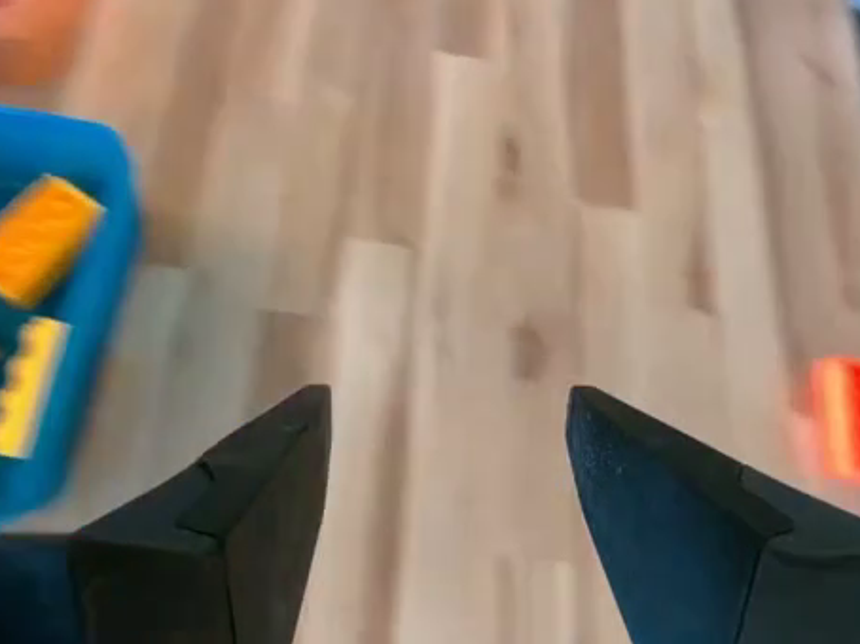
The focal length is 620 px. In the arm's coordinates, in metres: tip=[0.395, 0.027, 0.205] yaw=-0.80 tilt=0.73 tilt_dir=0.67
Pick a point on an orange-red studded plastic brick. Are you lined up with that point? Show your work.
Orange-red studded plastic brick: pixel (857, 383)
Spot straight below the gripper: (389, 506)
Error right in the picture ≈ 0.261 m
Error up in the picture ≈ 0.065 m
Picture right, in the arm's axes = (cos(yaw), sin(yaw)) = (cos(-0.80), sin(-0.80)) = (0.697, -0.717)
Picture up, in the arm's axes = (-sin(yaw), cos(yaw)) = (0.717, 0.697)
Move = error right × picture right + error up × picture up = 0.261 × (0.697, -0.717) + 0.065 × (0.717, 0.697) = (0.229, -0.142) m
Goal = tip + move = (0.395, 0.027) + (0.229, -0.142) = (0.624, -0.115) m
Distance to move = √(0.229² + (-0.142)²) = 0.269 m
Lined up (within 0.02 m)? 0.269 ≥ 0.02, so no
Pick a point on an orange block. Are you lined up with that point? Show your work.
Orange block: pixel (17, 256)
Spot straight below the gripper: (389, 506)
Error right in the picture ≈ -0.191 m
Error up in the picture ≈ 0.117 m
Picture right, in the arm's axes = (cos(yaw), sin(yaw)) = (cos(-0.80), sin(-0.80)) = (0.697, -0.717)
Picture up, in the arm's axes = (-sin(yaw), cos(yaw)) = (0.717, 0.697)
Move = error right × picture right + error up × picture up = -0.191 × (0.697, -0.717) + 0.117 × (0.717, 0.697) = (-0.049, 0.218) m
Goal = tip + move = (0.395, 0.027) + (-0.049, 0.218) = (0.346, 0.245) m
Distance to move = √((-0.049)² + 0.218²) = 0.223 m
Lined up (within 0.02 m)? 0.223 ≥ 0.02, so no
